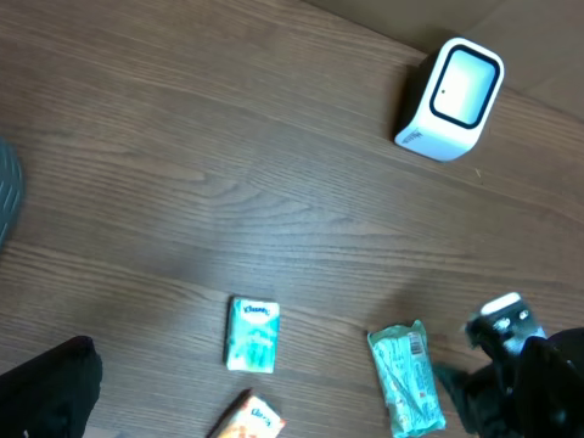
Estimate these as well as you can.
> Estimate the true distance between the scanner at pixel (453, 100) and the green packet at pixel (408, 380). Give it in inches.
13.0 inches
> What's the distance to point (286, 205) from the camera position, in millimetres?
471 millimetres
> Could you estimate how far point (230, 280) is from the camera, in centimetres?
44.5 centimetres
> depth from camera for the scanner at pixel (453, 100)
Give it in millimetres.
462 millimetres
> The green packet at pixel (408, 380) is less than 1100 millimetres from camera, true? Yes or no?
Yes
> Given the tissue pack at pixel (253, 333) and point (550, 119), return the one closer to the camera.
The tissue pack at pixel (253, 333)
